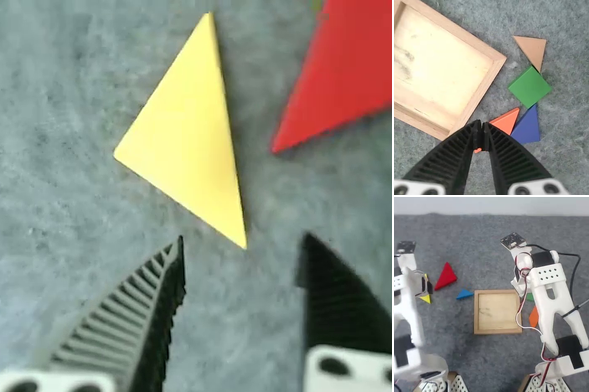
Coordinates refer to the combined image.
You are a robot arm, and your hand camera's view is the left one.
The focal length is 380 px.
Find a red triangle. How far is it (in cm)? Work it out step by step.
Location: (356, 70)
Endpoints: (317, 21), (356, 117)
Size in the image = √((356 - 317)² + (117 - 21)²) = 104 px
Physical size ≈ 3.7 cm
Depth = focal length × physical size / size in the image = 380 × 3.7 / 104 = 13.5 cm
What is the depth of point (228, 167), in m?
0.152
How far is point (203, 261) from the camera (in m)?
0.163
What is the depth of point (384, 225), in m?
0.155
